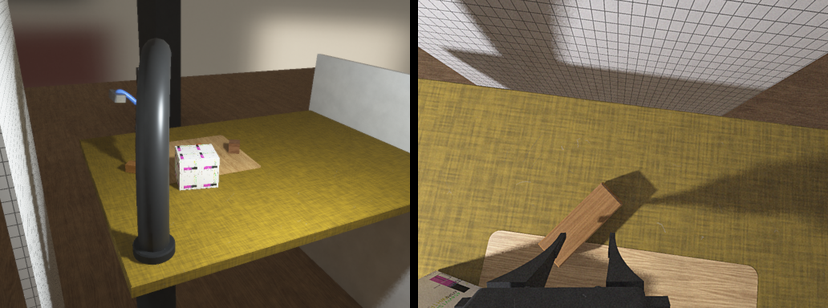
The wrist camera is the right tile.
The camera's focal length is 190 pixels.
Going 0.86 cm along the direction the fingers point: short of the block at <583, 222> still?
Answer: Yes.
To center the block at <583, 222> on the gripper's axis, what sideways and vertical motion is required? Measure in centimetres.
Answer: 0.8 cm to the left; 0.1 cm up.
